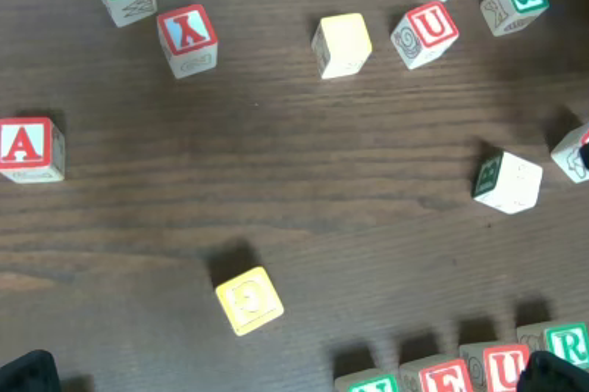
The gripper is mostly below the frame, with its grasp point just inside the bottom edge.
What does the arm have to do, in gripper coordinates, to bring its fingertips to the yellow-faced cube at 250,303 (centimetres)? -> It's 1.9 centimetres left, 9.4 centimetres down and 14.8 centimetres forward.
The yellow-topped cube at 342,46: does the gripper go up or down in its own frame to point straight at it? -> Move the gripper up.
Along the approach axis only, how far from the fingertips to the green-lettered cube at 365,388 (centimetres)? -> 12.8 centimetres or so.
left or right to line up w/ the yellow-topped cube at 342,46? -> Easy: right.
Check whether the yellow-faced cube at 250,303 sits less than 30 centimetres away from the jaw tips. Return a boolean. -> True
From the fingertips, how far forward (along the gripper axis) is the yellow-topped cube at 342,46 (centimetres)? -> The yellow-topped cube at 342,46 is 25.4 centimetres ahead.
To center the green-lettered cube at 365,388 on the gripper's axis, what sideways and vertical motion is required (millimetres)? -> Move 46 millimetres right and 138 millimetres down.
